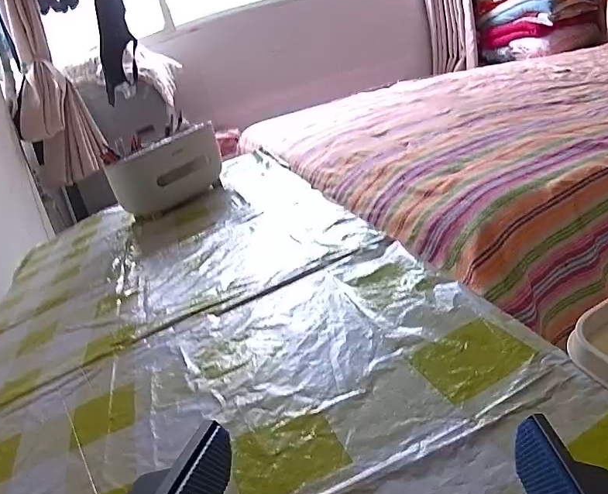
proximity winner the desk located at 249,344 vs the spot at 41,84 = the desk located at 249,344
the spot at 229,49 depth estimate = 8.7 feet
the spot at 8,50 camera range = 4.8 feet
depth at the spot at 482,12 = 8.5 feet
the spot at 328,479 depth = 0.6 feet
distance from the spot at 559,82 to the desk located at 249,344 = 3.6 feet
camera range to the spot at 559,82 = 3.4 feet
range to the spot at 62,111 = 5.3 feet
